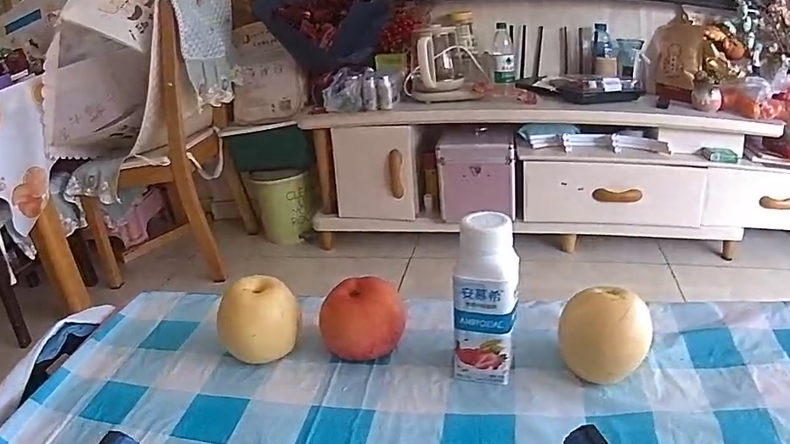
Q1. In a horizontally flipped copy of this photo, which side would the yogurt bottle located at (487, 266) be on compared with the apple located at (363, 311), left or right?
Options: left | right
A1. left

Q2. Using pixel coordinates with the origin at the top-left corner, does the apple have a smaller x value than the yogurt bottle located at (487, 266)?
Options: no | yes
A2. yes

